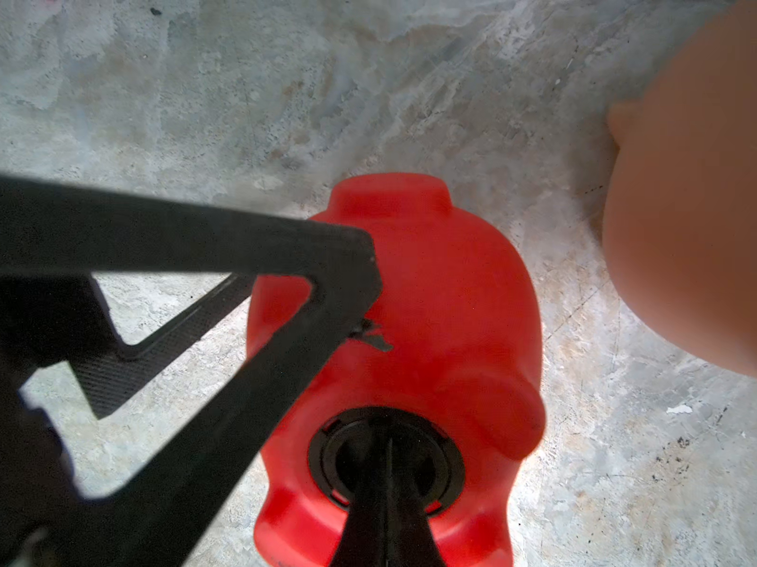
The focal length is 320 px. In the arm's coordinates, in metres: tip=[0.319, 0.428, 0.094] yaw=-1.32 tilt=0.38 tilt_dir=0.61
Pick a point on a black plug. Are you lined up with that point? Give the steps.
Black plug: pixel (438, 472)
Going straight down, the gripper lands at: (402, 357)
Error right in the picture ≈ 0.017 m
Error up in the picture ≈ 0.005 m, after correcting for the viewing angle (in raw pixels, the point is below the landing spot)
Picture right, in the arm's axes = (cos(yaw), sin(yaw)) = (cos(-1.32), sin(-1.32)) = (0.248, -0.969)
Picture up, in the arm's axes = (-sin(yaw), cos(yaw)) = (0.969, 0.248)
Move = error right × picture right + error up × picture up = 0.017 × (0.248, -0.969) + 0.005 × (0.969, 0.248) = (0.009, -0.015) m
New position = tip + move = (0.319, 0.428) + (0.009, -0.015) = (0.328, 0.413) m
Length of the move = √(0.009² + (-0.015)²) = 0.017 m
Lined up (within 0.02 m)? 0.017 < 0.02, so yes
